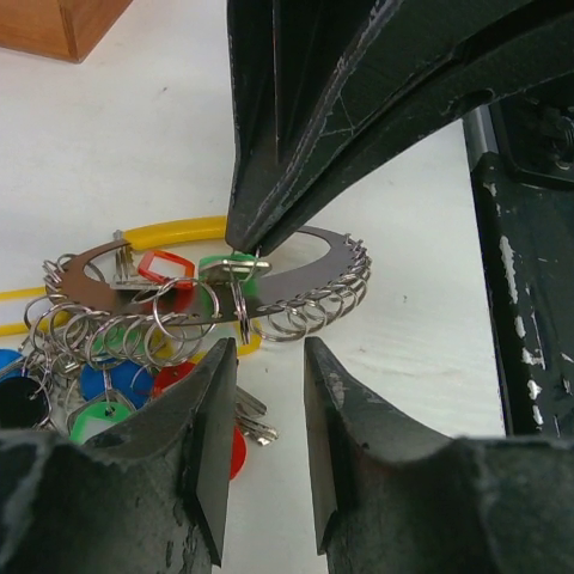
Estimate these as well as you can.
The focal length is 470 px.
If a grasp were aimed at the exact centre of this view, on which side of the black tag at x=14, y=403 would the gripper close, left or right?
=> right
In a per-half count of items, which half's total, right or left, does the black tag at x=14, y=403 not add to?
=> right
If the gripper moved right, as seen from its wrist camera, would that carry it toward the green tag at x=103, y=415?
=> no
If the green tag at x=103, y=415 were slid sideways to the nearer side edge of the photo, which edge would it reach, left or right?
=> left
